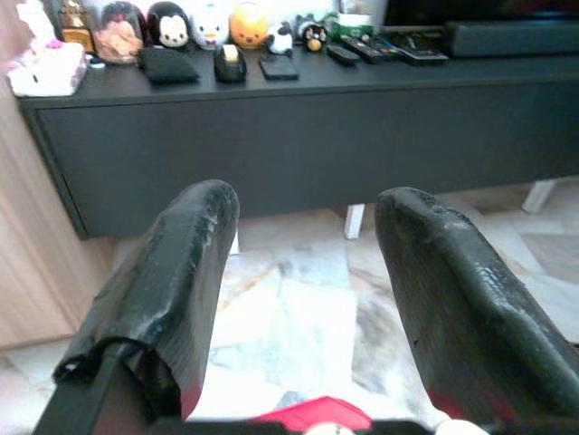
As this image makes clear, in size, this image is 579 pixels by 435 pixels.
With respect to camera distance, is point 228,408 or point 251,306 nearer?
point 228,408

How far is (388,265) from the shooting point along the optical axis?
9.4 centimetres

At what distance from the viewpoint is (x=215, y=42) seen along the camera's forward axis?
3.013 ft

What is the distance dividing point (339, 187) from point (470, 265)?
879mm

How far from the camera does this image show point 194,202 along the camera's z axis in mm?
76

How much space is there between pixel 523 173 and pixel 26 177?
1.24 meters

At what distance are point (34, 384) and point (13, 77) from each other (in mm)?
640

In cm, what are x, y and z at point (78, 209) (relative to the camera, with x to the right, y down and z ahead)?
(-46.0, -0.1, 79.0)

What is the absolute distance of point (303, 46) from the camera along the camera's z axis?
0.98 meters

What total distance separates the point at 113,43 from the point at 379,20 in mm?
735

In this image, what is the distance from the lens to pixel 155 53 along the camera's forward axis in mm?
775

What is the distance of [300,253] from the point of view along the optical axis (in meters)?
1.14

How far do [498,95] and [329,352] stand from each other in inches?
29.10

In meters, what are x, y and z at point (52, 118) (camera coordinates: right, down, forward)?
(-0.433, -0.168, 0.660)

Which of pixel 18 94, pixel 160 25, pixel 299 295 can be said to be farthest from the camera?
pixel 299 295

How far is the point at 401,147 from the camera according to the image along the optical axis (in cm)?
89.6

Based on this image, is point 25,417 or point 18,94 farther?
point 25,417

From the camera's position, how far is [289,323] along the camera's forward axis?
3.082 feet

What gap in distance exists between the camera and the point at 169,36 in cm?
88.0

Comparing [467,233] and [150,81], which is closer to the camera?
[467,233]

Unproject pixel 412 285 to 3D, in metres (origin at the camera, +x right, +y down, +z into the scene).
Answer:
(0.026, 0.016, 0.077)

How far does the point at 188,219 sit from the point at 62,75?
0.72 meters

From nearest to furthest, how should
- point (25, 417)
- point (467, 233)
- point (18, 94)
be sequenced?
point (467, 233) → point (18, 94) → point (25, 417)
